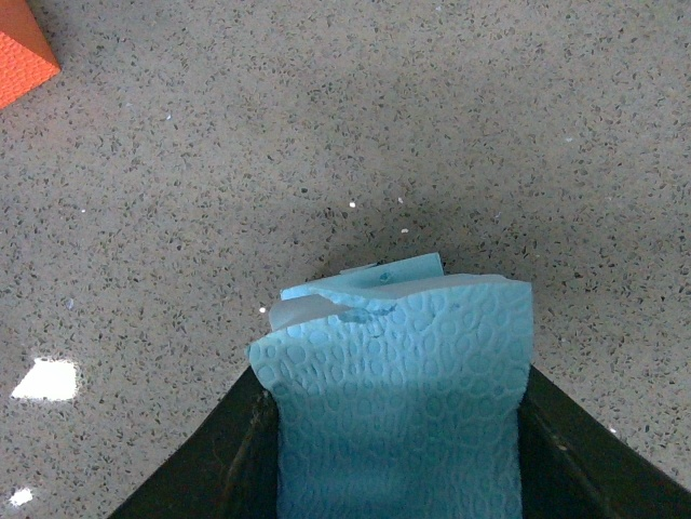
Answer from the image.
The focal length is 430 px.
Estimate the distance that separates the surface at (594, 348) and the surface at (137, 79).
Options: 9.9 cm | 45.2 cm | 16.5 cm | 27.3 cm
27.3 cm
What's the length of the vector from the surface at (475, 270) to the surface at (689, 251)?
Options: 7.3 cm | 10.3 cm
10.3 cm
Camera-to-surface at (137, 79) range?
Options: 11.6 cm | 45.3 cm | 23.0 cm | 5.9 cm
23.0 cm
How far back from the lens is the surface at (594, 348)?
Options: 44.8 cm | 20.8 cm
20.8 cm
